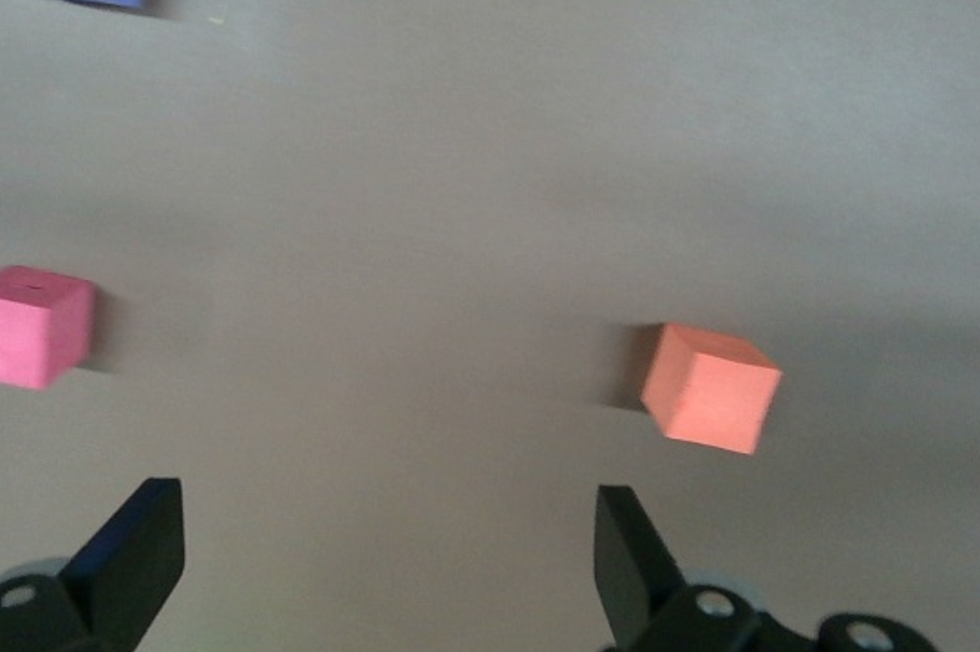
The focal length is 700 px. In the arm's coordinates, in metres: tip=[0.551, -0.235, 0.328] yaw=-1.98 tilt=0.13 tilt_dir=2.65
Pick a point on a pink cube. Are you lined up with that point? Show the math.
Pink cube: pixel (18, 324)
Where the gripper would land: (424, 243)
Gap right in the image ≈ -0.260 m
Gap up in the image ≈ -0.038 m
Image right, in the arm's axes = (cos(yaw), sin(yaw)) = (cos(-1.98), sin(-1.98)) = (-0.398, -0.917)
Image up, in the arm's axes = (-sin(yaw), cos(yaw)) = (0.917, -0.398)
Move = gap right × image right + gap up × image up = -0.260 × (-0.398, -0.917) + (-0.038) × (0.917, -0.398) = (0.069, 0.254) m
Target = tip + move = (0.551, -0.235) + (0.069, 0.254) = (0.620, 0.019) m
Length of the move = √(0.069² + 0.254²) = 0.263 m
Lined up (within 0.02 m)? 0.263 ≥ 0.02, so no
